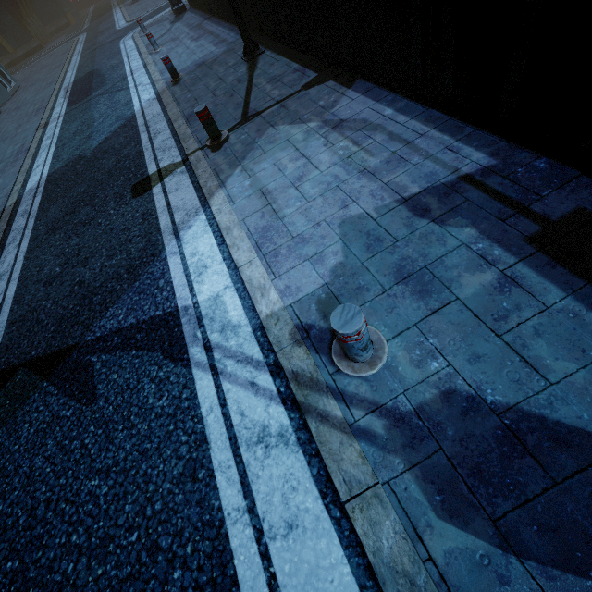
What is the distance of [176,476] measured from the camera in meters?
2.43

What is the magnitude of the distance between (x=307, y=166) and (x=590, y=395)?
3.79 m

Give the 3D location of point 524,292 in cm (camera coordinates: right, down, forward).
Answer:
(179, -3, 232)

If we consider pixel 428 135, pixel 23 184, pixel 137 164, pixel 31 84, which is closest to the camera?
pixel 428 135

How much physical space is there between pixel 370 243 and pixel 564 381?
6.13 ft

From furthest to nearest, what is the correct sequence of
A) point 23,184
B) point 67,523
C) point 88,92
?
point 88,92 → point 23,184 → point 67,523

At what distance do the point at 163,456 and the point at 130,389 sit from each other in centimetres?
86

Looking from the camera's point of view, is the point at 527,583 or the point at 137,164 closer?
the point at 527,583

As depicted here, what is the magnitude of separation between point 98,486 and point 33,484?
811 millimetres

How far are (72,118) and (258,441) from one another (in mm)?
13109

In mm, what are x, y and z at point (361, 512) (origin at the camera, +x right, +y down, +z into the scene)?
(418, 1390, 1897)

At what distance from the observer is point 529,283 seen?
7.70 feet

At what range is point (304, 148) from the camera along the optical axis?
14.6 feet

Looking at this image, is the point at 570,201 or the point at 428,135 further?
the point at 428,135

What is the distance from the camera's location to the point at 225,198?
4.39 metres

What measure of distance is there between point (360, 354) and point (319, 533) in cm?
120

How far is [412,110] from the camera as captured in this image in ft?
13.5

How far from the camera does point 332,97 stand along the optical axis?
5.04 m

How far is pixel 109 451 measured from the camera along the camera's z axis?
2752mm

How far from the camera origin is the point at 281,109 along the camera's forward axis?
17.8 ft

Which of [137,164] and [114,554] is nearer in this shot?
[114,554]

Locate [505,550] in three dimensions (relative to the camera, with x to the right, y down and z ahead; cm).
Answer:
(115, 140, 162)

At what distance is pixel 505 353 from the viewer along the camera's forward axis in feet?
7.01
